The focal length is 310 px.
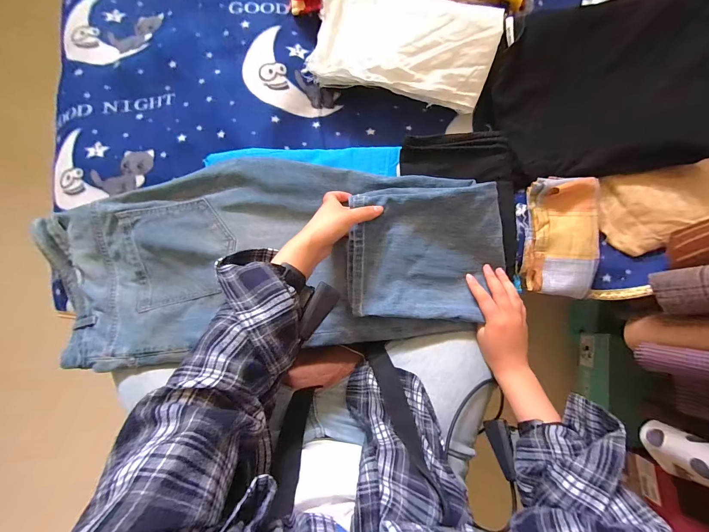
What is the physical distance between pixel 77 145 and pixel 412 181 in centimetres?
55.4

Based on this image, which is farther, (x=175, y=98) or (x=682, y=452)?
(x=175, y=98)

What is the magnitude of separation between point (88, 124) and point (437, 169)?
582 mm

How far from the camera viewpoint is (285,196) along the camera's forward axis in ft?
1.54

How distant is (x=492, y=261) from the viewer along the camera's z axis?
0.45m

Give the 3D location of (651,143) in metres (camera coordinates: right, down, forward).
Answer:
(0.439, -0.181, 0.453)

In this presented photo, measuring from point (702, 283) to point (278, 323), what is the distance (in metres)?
0.50

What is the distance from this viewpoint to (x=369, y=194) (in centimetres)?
43.8

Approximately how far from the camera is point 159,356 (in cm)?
44.2

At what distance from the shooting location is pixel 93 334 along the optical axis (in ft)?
1.49

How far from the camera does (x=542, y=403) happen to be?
391 millimetres

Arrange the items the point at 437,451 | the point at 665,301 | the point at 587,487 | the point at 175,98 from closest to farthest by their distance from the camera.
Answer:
the point at 587,487 < the point at 437,451 < the point at 665,301 < the point at 175,98

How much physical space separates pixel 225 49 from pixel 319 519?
65.4 centimetres

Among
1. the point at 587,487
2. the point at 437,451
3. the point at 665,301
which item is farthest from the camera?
the point at 665,301

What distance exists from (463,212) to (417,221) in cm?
6.2

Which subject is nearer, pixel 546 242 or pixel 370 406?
pixel 370 406

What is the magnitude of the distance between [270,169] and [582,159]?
481 mm

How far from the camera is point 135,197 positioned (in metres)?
0.48

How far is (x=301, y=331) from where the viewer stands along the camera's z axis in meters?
0.35

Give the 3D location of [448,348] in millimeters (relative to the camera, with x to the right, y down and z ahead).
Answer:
(138, 121, 450)

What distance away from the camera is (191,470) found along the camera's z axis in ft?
0.67

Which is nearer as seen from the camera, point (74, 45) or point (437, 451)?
point (437, 451)

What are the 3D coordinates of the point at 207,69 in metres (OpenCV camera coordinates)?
(-0.248, -0.333, 0.519)
